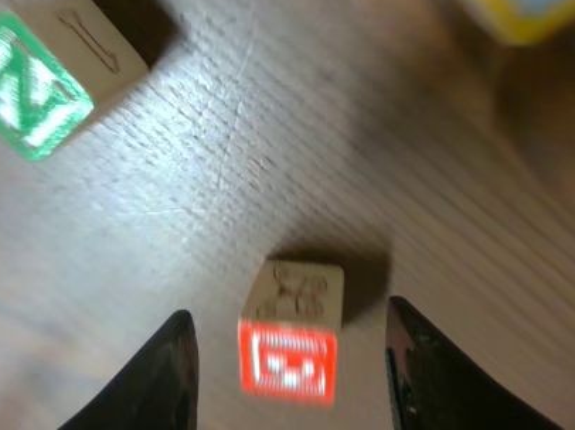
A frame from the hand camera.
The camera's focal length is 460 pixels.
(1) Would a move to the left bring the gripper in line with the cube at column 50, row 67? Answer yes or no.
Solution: yes
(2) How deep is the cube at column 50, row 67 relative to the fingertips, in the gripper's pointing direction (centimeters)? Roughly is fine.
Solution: 4
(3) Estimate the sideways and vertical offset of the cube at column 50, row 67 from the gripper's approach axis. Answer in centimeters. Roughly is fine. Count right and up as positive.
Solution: (-5, 5)
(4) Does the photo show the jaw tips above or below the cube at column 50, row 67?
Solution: below
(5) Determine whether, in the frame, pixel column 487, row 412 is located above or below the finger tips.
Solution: below
